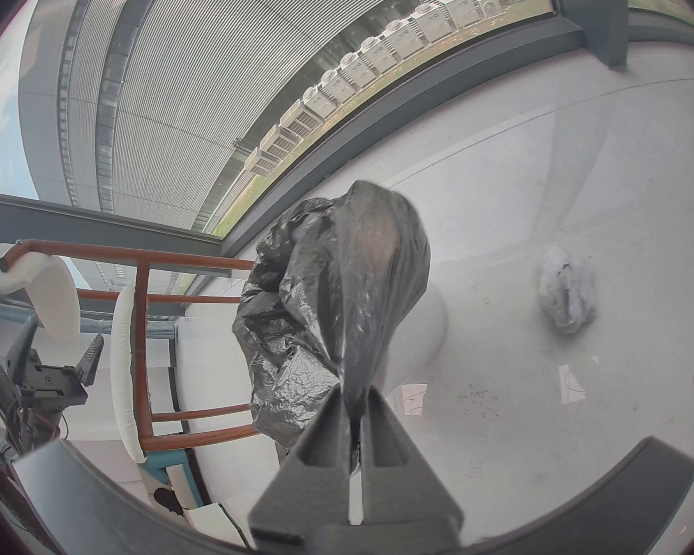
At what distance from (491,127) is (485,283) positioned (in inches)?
11.31

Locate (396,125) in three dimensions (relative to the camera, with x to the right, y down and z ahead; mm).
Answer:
(109, -341, 408)

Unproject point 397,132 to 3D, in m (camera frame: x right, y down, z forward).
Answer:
(0.114, -0.334, 0.423)

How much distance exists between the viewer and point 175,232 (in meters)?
0.761

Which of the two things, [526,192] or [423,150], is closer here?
[526,192]

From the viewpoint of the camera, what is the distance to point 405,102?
0.353 metres

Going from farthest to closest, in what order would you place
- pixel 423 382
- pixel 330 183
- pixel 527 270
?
pixel 330 183
pixel 423 382
pixel 527 270

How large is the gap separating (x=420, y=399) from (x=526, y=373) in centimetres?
18.0

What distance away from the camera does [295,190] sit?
0.595 m

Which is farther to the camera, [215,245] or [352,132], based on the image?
[215,245]

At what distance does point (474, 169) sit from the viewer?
1.021 feet

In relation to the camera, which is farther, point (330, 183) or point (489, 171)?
point (330, 183)

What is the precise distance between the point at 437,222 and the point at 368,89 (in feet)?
1.169

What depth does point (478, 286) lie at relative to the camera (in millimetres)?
297

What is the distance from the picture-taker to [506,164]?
27.4cm

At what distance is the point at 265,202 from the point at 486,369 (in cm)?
75.9

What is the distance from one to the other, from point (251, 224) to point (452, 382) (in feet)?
2.545

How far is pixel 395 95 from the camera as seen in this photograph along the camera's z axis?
0.371 metres

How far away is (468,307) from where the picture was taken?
30.4cm

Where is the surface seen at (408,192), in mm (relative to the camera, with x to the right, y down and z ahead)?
(121, -169, 396)

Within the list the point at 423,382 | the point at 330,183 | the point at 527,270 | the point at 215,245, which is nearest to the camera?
the point at 527,270

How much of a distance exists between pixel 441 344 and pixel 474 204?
0.240m

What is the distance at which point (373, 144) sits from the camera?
1.505 feet
